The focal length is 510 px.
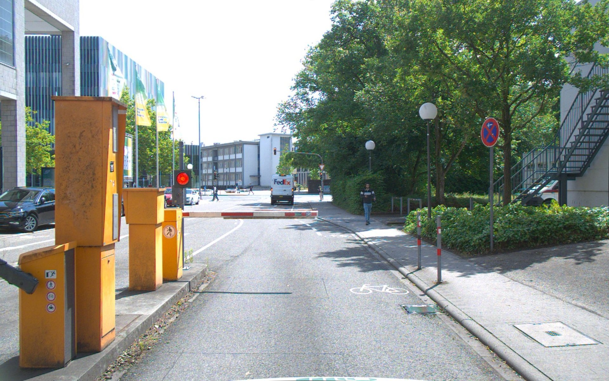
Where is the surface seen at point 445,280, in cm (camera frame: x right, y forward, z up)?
(218, 819, -142)

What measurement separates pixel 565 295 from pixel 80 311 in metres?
5.98

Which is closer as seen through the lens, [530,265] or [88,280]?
[88,280]

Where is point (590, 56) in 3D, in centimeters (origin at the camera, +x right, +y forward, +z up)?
(689, 1254, 304)

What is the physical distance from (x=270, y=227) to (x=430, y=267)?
35.5ft

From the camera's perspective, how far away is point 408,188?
3562 centimetres

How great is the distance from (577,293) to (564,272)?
1.37 m

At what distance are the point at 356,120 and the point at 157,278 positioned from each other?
109 feet

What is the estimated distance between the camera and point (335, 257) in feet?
37.8

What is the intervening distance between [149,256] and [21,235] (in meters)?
12.5

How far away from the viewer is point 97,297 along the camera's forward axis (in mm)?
4326

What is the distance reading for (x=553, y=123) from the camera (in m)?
27.1

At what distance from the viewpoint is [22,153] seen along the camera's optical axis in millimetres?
21288

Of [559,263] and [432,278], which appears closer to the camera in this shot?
[432,278]

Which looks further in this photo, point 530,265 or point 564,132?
point 564,132

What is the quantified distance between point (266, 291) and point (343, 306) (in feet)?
4.64

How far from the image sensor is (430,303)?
6.98 m

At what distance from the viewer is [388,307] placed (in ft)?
22.1

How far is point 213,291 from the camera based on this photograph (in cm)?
746

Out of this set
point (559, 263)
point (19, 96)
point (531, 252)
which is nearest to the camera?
point (559, 263)

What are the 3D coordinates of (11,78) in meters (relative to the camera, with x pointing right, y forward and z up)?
(-11.94, 20.50, 4.15)

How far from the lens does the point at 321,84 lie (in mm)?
47129

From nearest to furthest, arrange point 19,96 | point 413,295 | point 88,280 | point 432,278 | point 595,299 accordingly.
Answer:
point 88,280 → point 595,299 → point 413,295 → point 432,278 → point 19,96
